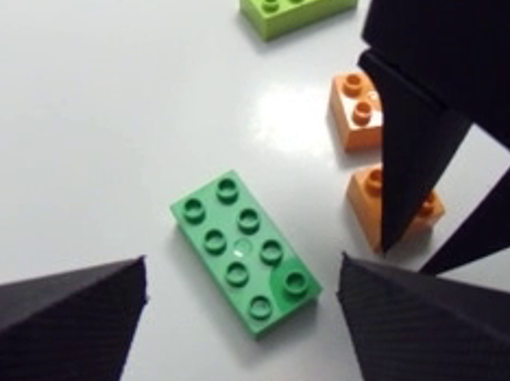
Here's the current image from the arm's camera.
The small orange brick at pixel <356, 107> is not as close as the green brick at pixel <258, 273> to which side edge of the photo, right or left?
Left
If I drag the small orange brick at pixel <356, 107> straight toward the green brick at pixel <258, 273>, which way does it move in the image, right or left?
Left
